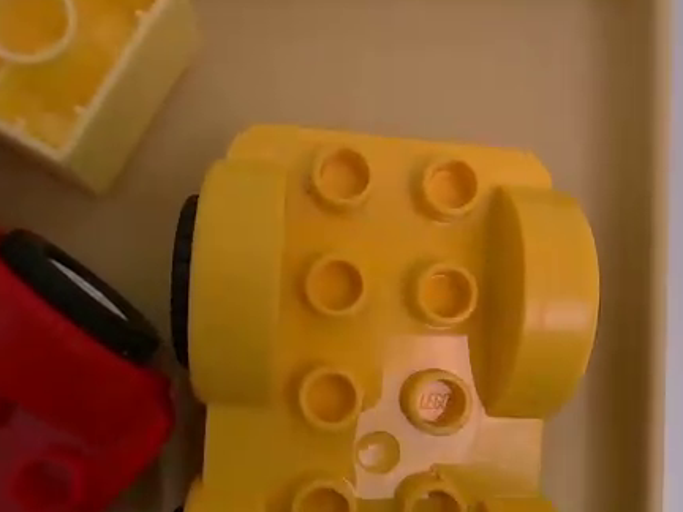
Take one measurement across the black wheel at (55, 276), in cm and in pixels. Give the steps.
True span ≈ 2.7 cm
Edges: (1, 234), (156, 355)
Apparent span = sqrt((156 - 1)^2 + (355 - 234)^2) = 197 px
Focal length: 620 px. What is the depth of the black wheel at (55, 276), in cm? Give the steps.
Distance from the camera = focal length * true span / apparent span = 620 * 2.7 / 197 = 8.5 cm
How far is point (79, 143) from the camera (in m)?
0.086
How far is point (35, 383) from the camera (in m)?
0.079
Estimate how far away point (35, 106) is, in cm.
8.6
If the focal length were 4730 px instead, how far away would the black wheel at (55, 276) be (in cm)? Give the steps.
Distance from the camera = focal length * true span / apparent span = 4730 * 2.7 / 197 = 64.8 cm
